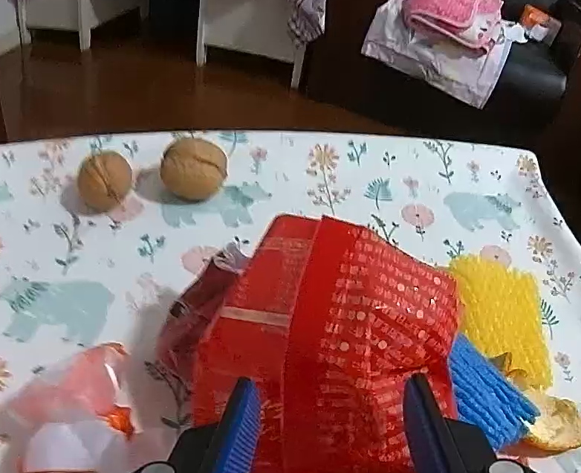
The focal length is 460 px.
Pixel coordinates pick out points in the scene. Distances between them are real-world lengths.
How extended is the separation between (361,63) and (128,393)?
49.30 inches

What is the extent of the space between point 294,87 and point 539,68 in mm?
771

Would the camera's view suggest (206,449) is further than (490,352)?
No

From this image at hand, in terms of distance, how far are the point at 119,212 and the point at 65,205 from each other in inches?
1.46

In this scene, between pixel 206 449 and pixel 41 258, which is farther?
pixel 41 258

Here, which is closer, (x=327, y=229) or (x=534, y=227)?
(x=327, y=229)

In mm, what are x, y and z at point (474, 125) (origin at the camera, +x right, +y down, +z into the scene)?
(528, -333, 1238)

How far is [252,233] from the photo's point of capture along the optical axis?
25.8 cm

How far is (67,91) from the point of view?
4.451 feet

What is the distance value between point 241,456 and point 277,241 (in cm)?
7.7

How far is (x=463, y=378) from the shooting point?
0.15 metres

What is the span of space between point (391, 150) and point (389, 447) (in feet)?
0.79

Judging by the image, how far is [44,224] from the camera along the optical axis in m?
0.24

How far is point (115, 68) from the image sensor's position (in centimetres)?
148.3

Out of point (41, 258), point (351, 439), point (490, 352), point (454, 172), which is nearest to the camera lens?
point (351, 439)

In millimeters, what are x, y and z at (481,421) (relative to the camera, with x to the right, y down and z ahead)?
(63, 61, 135)

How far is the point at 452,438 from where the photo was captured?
83mm

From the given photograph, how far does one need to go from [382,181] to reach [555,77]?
3.571ft

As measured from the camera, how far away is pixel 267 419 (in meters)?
0.13

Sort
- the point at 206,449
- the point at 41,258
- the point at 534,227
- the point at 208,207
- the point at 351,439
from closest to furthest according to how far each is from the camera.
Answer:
the point at 206,449 < the point at 351,439 < the point at 41,258 < the point at 208,207 < the point at 534,227

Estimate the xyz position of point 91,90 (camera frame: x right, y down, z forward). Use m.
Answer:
(-0.666, -0.490, 1.369)

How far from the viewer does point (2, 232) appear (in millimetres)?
233

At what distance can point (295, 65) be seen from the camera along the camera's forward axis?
1400 millimetres
